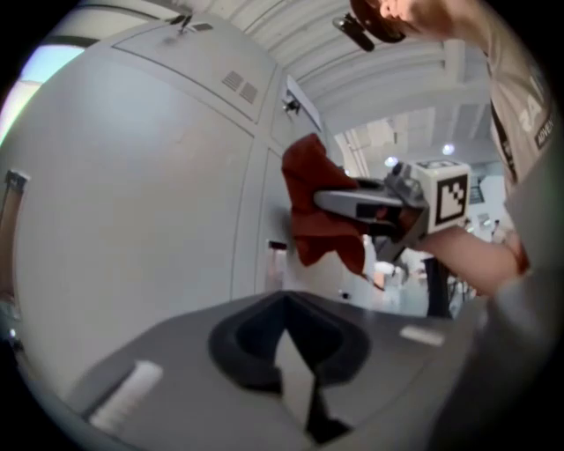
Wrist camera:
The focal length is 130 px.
Depth check: is the point at (x=200, y=180) in front of the cloth at (x=312, y=208) from the camera's point of view? Return a boolean. True
Ranking the point at (x=271, y=203) and the point at (x=221, y=151) by distance from the camera, which comes out farther? The point at (x=271, y=203)
Checking: how far is the point at (x=200, y=180) from the cloth at (x=312, y=208)? Approx. 12.9 cm
I wonder if the point at (x=378, y=246) is further away from the camera than the point at (x=356, y=169). Return a boolean. False
How far away does the point at (x=390, y=251) sit from the point where this was shot? Approx. 15.4 cm
